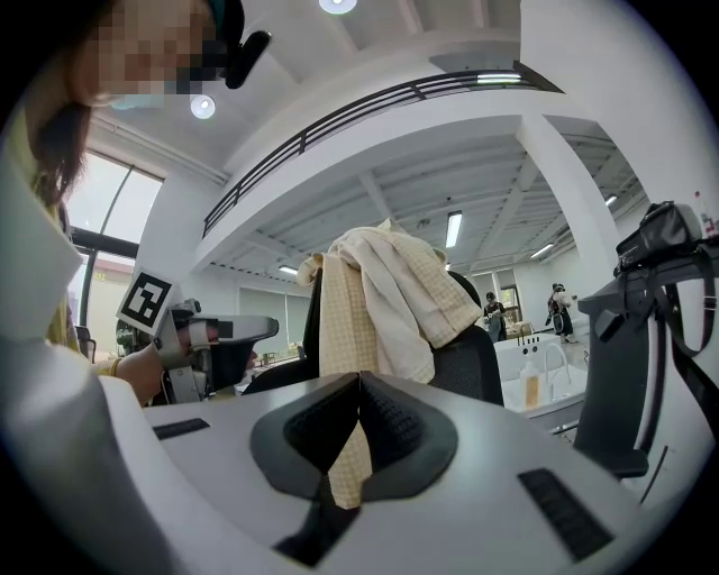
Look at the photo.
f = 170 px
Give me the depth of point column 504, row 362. 87.0 in
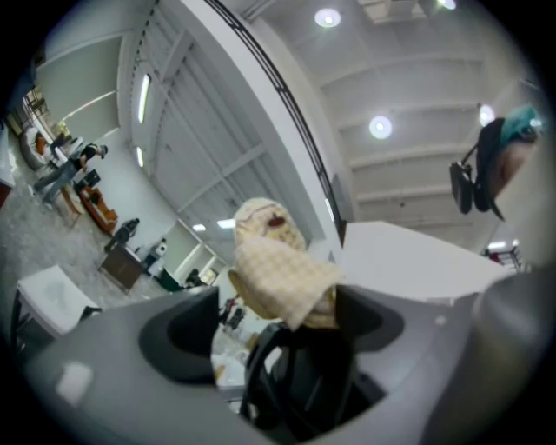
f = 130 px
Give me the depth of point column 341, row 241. 111.8 in
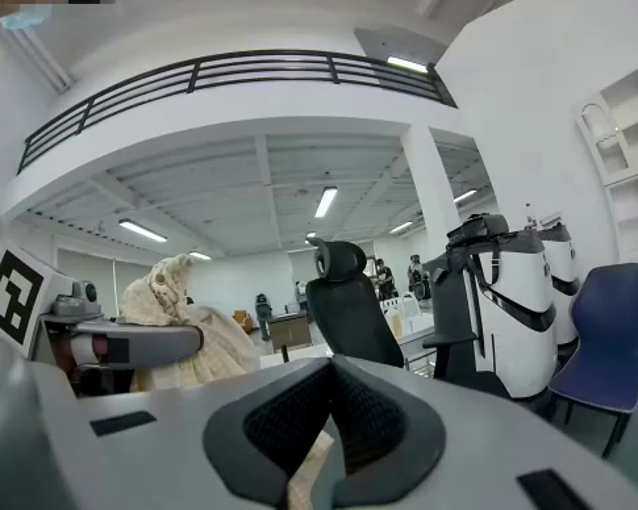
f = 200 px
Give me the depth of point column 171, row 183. 87.0 in
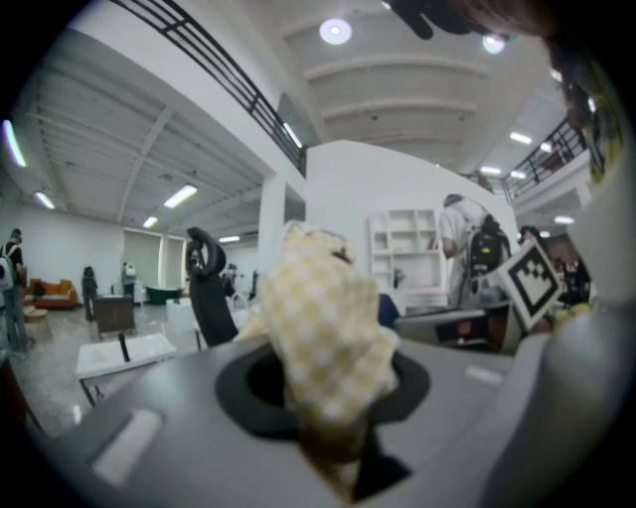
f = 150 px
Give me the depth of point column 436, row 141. 172.8 in
